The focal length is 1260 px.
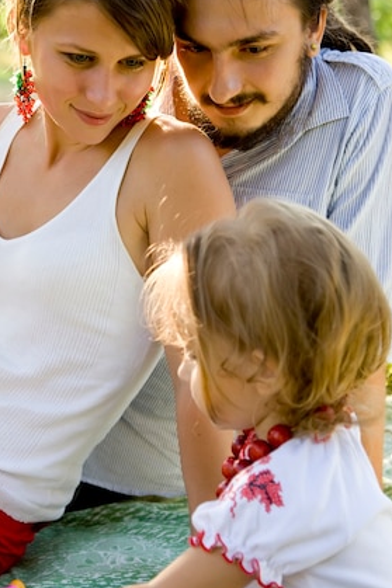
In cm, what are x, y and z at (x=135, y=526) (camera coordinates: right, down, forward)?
(-14, 55, 296)

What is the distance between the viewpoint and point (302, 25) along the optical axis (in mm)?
2686

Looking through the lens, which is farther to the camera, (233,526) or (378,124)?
(378,124)

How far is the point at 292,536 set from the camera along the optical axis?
5.47 feet

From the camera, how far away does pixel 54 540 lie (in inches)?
114

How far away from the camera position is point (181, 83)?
9.38ft

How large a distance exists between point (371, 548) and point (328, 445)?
0.16 metres

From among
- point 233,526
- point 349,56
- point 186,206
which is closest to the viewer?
point 233,526

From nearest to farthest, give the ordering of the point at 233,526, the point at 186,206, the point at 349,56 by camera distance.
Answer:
1. the point at 233,526
2. the point at 186,206
3. the point at 349,56

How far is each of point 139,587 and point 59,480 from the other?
3.07 feet

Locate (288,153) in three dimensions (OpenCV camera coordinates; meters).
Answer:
(0.21, -0.31, 2.79)

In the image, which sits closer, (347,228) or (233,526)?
(233,526)

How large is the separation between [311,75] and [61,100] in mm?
686

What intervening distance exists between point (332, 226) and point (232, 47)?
2.99 feet

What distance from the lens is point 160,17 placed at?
235 centimetres

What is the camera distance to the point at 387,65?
2882 millimetres

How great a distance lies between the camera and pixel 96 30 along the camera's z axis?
233cm

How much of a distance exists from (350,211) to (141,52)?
2.14 feet

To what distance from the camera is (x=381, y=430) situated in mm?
2629

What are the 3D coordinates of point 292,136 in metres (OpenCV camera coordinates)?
(0.21, -0.35, 2.77)

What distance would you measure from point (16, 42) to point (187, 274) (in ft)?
3.32

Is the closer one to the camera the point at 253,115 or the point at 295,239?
the point at 295,239

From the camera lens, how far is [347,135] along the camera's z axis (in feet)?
9.05
